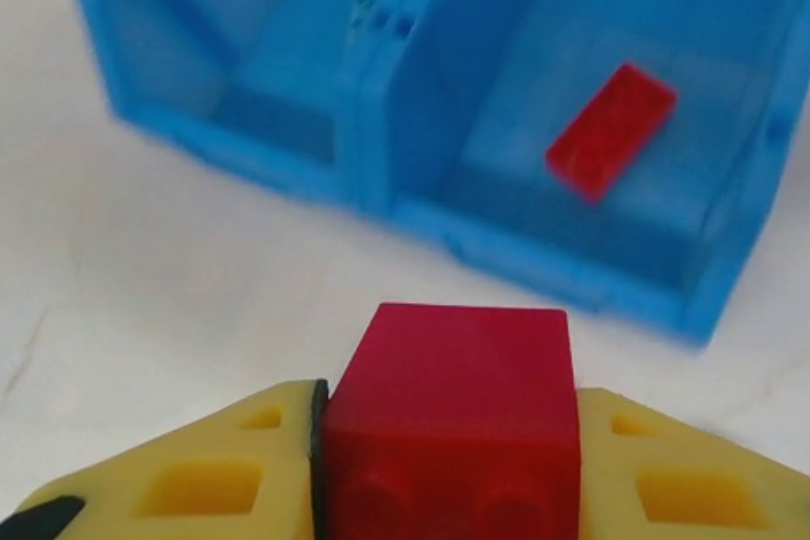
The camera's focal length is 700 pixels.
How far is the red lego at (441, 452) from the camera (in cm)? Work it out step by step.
Actual span ~ 2.7 cm
Opposite edges: (323, 452), (579, 452)
Span in pixels = 579 - 323 = 256 px
Distance from the camera = focal length * actual span / span in pixels = 700 * 2.7 / 256 = 7.4 cm
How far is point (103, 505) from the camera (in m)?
0.062
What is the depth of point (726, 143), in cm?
34.0
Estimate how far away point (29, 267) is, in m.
0.399
